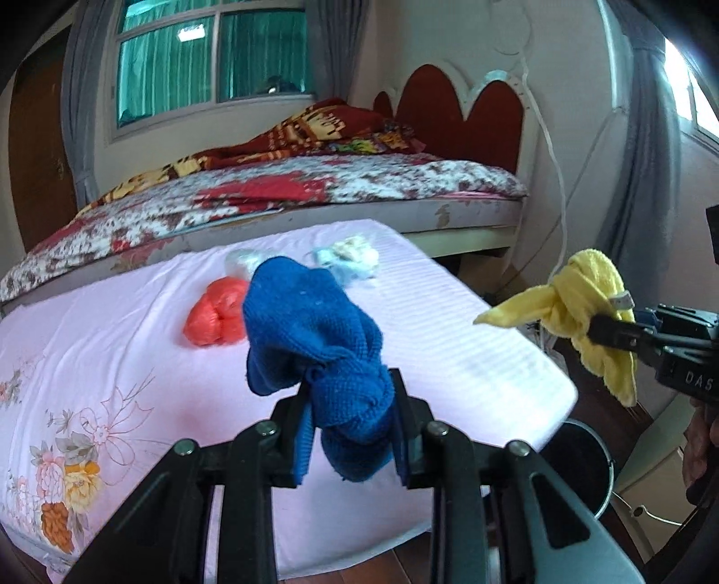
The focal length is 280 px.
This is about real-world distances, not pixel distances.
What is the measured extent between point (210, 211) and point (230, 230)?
0.217 ft

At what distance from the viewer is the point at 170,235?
1.668ft

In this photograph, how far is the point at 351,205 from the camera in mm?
641

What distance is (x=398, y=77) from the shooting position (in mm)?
1340

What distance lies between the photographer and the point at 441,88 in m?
1.05

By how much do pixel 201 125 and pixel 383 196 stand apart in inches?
66.49

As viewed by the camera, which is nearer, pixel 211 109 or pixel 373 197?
pixel 373 197

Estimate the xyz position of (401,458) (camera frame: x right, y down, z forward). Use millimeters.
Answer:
(14, 44, 70)

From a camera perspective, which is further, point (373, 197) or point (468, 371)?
point (373, 197)

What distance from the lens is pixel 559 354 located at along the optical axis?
0.80 metres

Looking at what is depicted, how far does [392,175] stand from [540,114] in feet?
2.40

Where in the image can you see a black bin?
(579, 462)

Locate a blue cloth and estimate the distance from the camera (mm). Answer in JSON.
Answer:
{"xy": [314, 341], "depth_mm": 99}

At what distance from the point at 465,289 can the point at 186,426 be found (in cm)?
38.9

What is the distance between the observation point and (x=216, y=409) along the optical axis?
22.2cm

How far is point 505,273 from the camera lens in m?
1.04

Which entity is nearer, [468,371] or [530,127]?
[468,371]

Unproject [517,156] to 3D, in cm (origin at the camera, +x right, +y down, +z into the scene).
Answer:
(65.9, -59.6, 82.6)

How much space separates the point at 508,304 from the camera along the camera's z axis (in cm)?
17.6
